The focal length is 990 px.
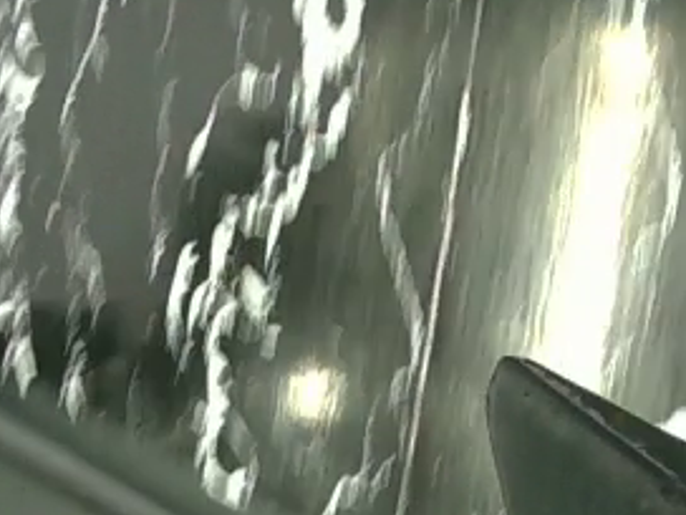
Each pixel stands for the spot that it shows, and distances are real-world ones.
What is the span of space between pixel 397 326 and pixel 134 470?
149 millimetres

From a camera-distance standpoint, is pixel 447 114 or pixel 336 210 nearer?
pixel 447 114

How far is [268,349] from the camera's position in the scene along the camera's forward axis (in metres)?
0.342

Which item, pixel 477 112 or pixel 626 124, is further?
pixel 477 112

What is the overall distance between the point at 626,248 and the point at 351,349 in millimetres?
96

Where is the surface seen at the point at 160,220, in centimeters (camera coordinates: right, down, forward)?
(-6.9, -1.4, 36.5)

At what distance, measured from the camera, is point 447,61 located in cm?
28.4

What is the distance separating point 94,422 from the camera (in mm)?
408

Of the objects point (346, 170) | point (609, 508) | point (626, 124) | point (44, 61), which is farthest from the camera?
point (44, 61)

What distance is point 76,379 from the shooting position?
0.410 metres

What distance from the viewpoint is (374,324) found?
1.028 ft

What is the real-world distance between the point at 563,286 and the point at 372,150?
0.071 metres

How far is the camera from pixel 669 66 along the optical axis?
0.249 meters

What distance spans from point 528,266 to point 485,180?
2.7 cm

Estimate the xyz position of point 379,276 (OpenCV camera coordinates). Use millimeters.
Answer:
(10, 6, 309)

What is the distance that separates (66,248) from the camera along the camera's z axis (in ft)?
1.313

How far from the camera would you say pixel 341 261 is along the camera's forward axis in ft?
1.040

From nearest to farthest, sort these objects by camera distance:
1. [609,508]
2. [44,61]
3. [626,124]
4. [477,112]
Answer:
[609,508]
[626,124]
[477,112]
[44,61]

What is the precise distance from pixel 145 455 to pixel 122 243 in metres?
0.086

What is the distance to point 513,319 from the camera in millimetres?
285

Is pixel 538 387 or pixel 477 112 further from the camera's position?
pixel 477 112

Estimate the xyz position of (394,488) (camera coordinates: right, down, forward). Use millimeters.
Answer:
(16, 73, 318)

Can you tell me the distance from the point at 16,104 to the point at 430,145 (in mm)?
202
